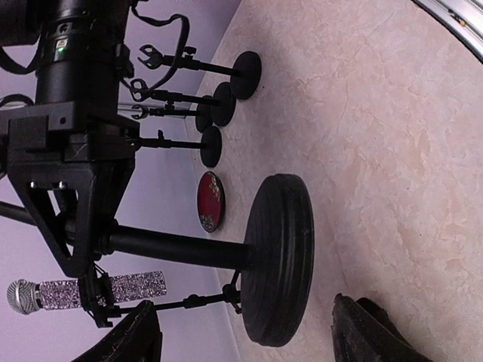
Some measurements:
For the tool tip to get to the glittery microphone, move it 28.4 centimeters to the left, 15.9 centimeters down and 9.4 centimeters forward.
